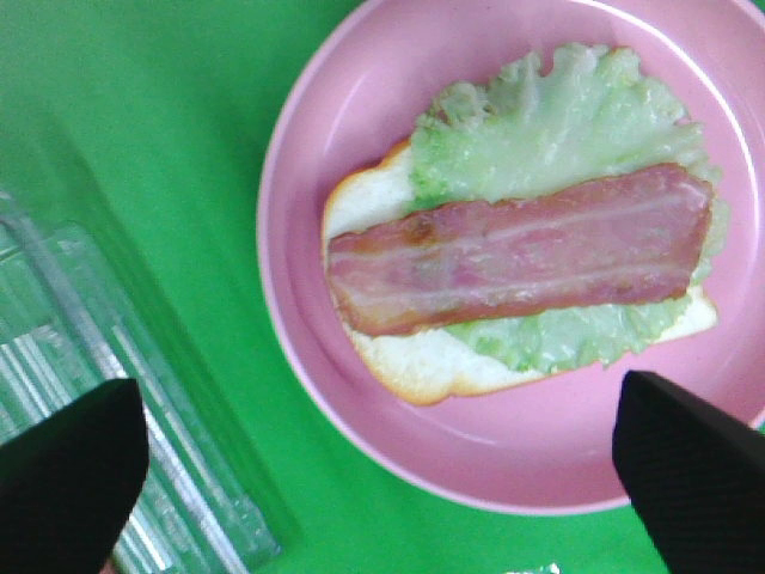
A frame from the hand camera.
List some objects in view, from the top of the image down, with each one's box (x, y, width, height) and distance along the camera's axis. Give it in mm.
pink plate: [257, 0, 508, 514]; 247 mm
green lettuce leaf: [410, 43, 318, 330]; 210 mm
bread slice: [322, 141, 395, 263]; 228 mm
bacon slice: [328, 164, 384, 172]; 210 mm
clear plastic container: [0, 191, 280, 383]; 253 mm

